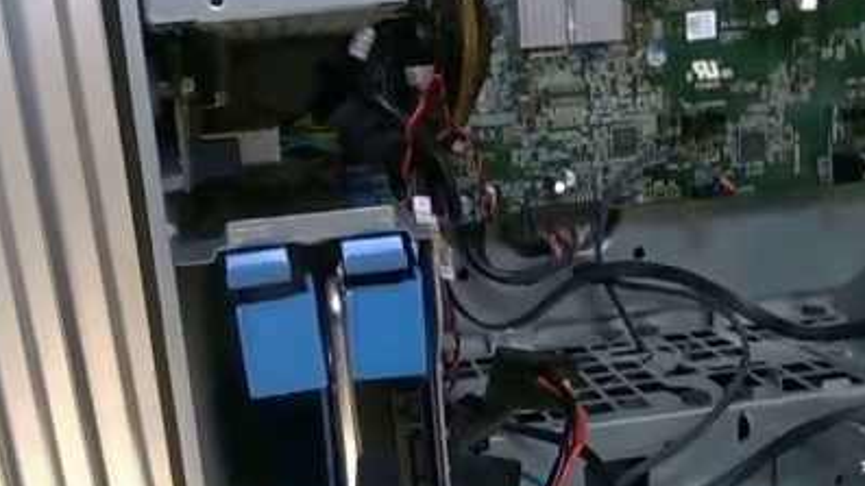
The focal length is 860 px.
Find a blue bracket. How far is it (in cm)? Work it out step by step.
Pixel: (273, 297)
Opposite edges: (265, 250), (289, 394)
Apparent span = √((289 - 265)² + (394 - 250)²) = 146 px
True span ≈ 4.1 cm
Distance = focal length · true span / apparent span = 860 · 4.1 / 146 = 24.2 cm
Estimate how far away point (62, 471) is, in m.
0.398
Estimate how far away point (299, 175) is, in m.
0.286
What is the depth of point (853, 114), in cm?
37.7
